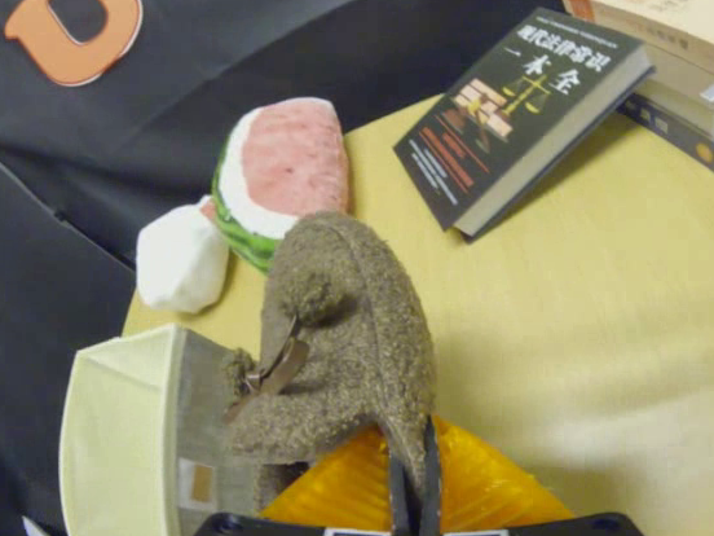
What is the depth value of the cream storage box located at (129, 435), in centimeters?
about 37.8 cm
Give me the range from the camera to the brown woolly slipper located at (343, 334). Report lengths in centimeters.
about 14.9 cm
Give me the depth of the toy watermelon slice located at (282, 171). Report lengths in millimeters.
about 427 mm
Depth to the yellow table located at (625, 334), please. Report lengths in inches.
about 10.4 in
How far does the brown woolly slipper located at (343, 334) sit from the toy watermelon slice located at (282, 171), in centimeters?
about 32.2 cm
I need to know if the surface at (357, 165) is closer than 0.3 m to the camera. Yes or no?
no
